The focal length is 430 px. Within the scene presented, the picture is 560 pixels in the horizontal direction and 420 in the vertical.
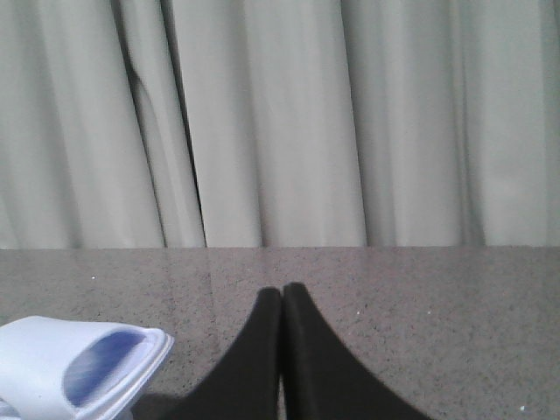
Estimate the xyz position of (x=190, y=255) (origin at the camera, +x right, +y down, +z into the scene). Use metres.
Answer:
(-0.148, 0.086, 0.681)

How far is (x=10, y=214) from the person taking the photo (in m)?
0.765

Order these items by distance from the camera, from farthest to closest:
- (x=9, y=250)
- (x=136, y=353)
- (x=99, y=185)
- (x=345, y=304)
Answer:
(x=9, y=250) → (x=99, y=185) → (x=345, y=304) → (x=136, y=353)

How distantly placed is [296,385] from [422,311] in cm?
41.2

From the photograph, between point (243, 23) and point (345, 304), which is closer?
point (345, 304)

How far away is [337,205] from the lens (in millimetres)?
642

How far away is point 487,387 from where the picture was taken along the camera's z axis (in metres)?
0.334

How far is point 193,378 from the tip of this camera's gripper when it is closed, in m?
0.301

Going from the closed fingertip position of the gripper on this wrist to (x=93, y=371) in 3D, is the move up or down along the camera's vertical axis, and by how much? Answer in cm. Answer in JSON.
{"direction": "down", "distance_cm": 7.4}

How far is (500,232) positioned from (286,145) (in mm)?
334

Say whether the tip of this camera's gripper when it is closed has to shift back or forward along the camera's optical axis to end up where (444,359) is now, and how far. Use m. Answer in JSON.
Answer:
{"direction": "forward", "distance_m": 0.256}

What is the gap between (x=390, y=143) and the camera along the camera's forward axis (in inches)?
24.27

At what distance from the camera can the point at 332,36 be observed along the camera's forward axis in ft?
1.944

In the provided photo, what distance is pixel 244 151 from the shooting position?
2.165 feet

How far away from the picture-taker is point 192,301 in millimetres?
525

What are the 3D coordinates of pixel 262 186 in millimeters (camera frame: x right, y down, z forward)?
(-33, -23, 690)

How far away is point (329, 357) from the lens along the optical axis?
0.256 ft

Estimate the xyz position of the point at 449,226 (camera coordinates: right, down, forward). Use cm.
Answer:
(24.1, 3.7, 62.4)

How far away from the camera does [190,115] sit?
0.650 meters

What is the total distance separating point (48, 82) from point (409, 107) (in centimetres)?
58.8

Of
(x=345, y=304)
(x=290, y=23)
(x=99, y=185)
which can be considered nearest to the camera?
(x=345, y=304)

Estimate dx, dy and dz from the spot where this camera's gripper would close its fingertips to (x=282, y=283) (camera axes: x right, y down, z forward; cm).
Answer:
(-0.2, 7.4, 43.0)

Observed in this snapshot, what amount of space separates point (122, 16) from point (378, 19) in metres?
0.387

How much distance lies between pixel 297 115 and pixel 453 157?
232 mm

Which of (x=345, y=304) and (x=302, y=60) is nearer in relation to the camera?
(x=345, y=304)

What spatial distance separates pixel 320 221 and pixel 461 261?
205mm

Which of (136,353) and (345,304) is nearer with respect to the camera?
(136,353)
